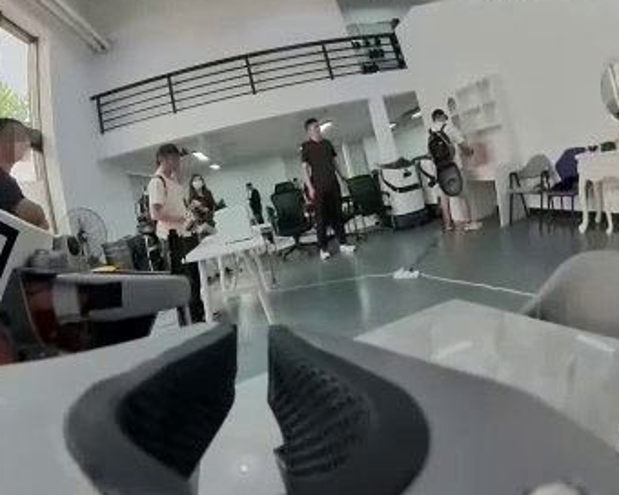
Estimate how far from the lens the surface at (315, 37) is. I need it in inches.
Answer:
approximately 175.5 in
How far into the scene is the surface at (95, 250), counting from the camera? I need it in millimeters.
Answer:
approximately 3454 mm
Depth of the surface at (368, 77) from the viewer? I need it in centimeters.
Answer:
approximately 465.3 cm
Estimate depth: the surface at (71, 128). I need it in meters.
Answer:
approximately 3.163 m
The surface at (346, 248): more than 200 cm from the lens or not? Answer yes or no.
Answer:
yes
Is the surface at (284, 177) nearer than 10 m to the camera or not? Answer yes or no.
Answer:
yes
